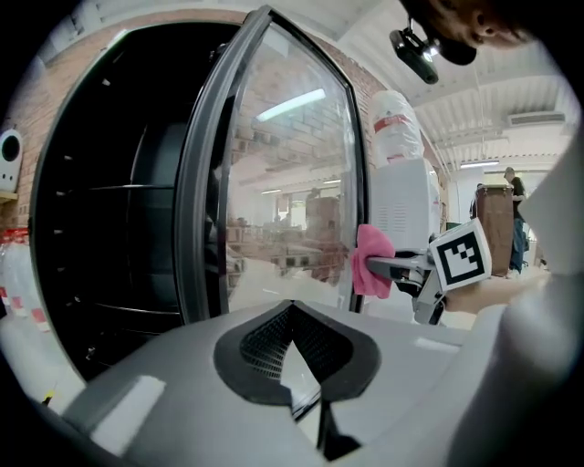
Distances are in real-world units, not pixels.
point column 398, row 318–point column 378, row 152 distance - 79 cm
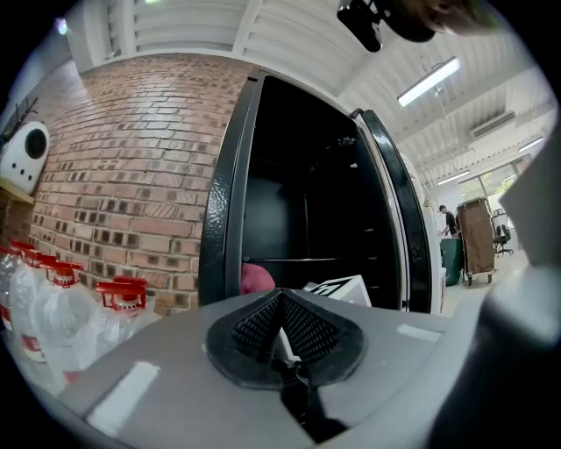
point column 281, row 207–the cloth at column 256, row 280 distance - 34 cm
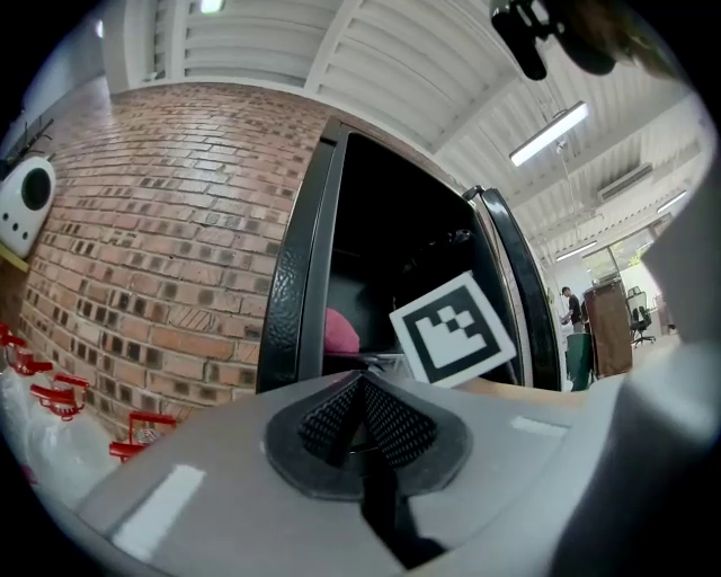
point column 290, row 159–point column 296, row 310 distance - 84 cm
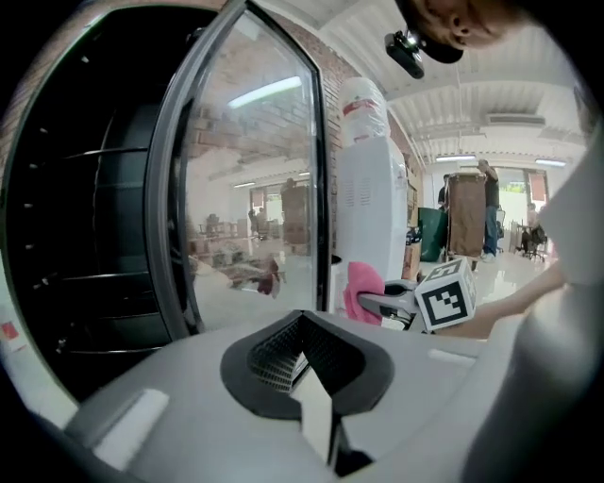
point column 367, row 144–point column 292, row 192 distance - 50 cm
